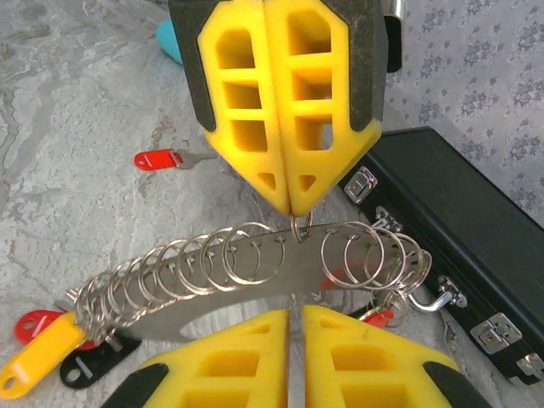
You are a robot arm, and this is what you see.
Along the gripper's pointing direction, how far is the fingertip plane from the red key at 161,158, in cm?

Approx. 25.6 cm.

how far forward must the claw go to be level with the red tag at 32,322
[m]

Still 0.085 m.

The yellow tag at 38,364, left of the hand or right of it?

Left!

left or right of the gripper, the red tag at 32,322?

The answer is left.

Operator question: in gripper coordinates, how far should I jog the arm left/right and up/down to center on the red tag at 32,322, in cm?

It's 15.1 cm to the left and 8.6 cm down in the gripper's frame.

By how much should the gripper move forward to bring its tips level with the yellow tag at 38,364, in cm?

5.9 cm in the pointing direction.

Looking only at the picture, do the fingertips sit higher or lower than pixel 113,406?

In the picture, the fingertips appear higher than pixel 113,406.

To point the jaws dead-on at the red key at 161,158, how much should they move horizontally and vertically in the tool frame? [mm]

In the gripper's frame, pointing the fingers straight at the red key at 161,158 calls for a shift of 126 mm to the left and 50 mm down.

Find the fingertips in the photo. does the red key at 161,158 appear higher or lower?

In the photo, the red key at 161,158 appears higher than the fingertips.

